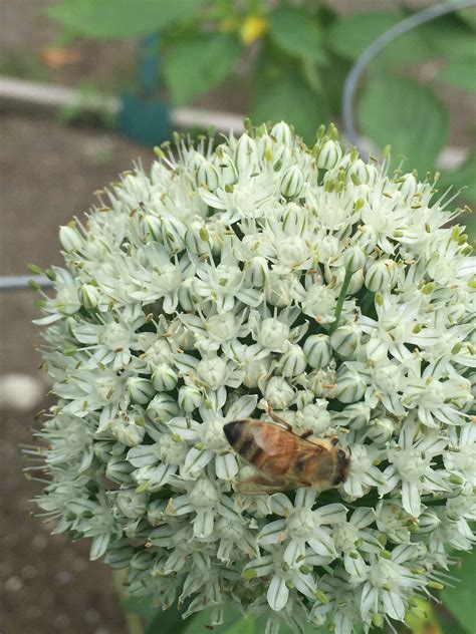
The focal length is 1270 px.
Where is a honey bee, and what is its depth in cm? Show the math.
Pixel: (286, 456)
Endpoints: (228, 441), (347, 472)
Span in the image = √((347 - 228)² + (472 - 441)²) = 123 px
True span ≈ 1.3 cm
Distance from the camera = focal length × true span / span in the image = 1270 × 1.3 / 123 = 13.4 cm
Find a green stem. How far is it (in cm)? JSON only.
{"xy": [340, 301], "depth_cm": 13.8}
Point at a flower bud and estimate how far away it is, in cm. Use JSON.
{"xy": [246, 154], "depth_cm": 14.9}
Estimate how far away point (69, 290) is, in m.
0.148
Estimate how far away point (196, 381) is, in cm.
13.6
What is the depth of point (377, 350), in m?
0.136
